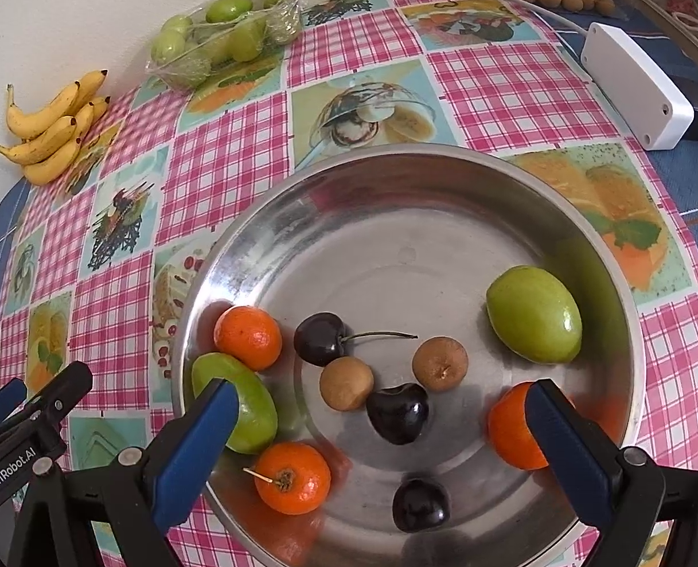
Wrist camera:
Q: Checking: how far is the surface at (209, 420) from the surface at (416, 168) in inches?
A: 6.4
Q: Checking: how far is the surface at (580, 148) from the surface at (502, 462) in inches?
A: 8.2
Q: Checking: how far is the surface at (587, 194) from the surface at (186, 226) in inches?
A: 11.4
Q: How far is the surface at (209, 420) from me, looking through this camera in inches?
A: 3.6
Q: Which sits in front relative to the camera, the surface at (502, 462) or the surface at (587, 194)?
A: surface at (502, 462)
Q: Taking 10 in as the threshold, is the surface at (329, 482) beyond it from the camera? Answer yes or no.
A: no
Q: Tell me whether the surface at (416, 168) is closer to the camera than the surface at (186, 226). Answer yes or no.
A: yes
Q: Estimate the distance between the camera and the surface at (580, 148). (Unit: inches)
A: 7.6
